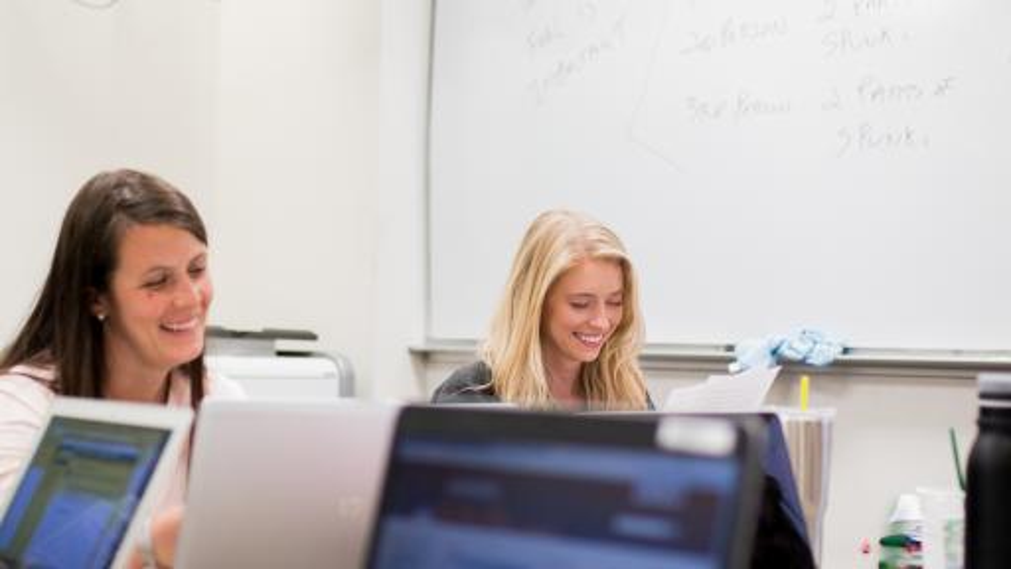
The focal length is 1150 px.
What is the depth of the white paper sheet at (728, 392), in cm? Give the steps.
Endpoints: (666, 398), (771, 388)
Actual span ~ 11.5 cm
Apparent span = sqrt((771 - 666)**2 + (398 - 388)**2) = 105 px
Depth = focal length * actual span / apparent span = 1150 * 11.5 / 105 = 126.0 cm
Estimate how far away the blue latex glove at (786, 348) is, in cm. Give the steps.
Endpoints: (733, 353), (844, 345)
Actual span ~ 22.9 cm
Apparent span = sqrt((844 - 733)**2 + (353 - 345)**2) = 111 px
Depth = focal length * actual span / apparent span = 1150 * 22.9 / 111 = 237.3 cm
